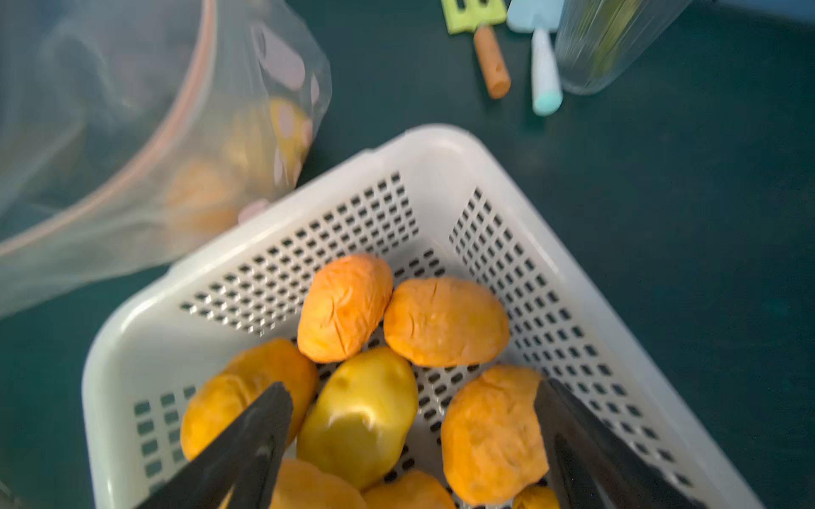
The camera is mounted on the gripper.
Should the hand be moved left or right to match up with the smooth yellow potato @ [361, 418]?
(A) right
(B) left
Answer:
(B)
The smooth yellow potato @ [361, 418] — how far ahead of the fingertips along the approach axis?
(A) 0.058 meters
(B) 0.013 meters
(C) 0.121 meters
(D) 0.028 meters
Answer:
(A)
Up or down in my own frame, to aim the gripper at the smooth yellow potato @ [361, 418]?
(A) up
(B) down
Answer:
(B)
